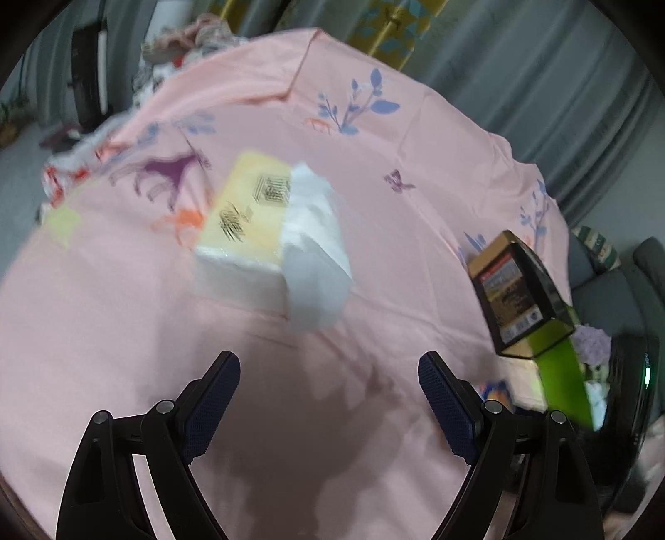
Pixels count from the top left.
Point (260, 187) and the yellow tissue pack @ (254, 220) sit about 0.04m from each other.
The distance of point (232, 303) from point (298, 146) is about 0.28m.
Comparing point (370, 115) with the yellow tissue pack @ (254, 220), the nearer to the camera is the yellow tissue pack @ (254, 220).
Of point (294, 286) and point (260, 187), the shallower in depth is point (294, 286).
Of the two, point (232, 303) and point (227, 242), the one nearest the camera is point (227, 242).
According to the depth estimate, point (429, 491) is 0.13m from the camera.
